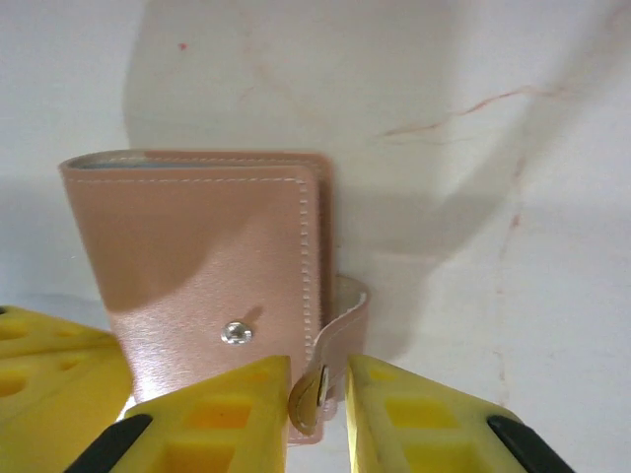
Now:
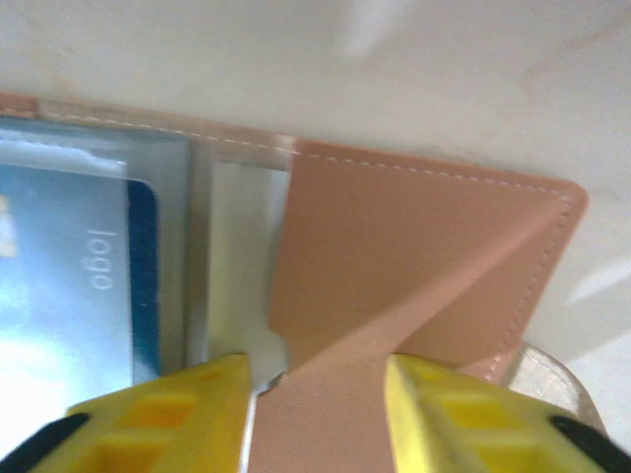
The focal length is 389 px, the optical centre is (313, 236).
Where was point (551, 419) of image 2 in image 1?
on the gripper
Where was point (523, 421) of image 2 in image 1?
on the gripper
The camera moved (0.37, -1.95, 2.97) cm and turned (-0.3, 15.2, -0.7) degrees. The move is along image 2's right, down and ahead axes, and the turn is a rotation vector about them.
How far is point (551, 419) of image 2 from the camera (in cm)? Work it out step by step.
In image 1: it moves with the camera, so can't triangulate
Estimated depth ≈ 6.2 cm
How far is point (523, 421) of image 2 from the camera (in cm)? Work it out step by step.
In image 1: it moves with the camera, so can't triangulate
Estimated depth ≈ 6.2 cm
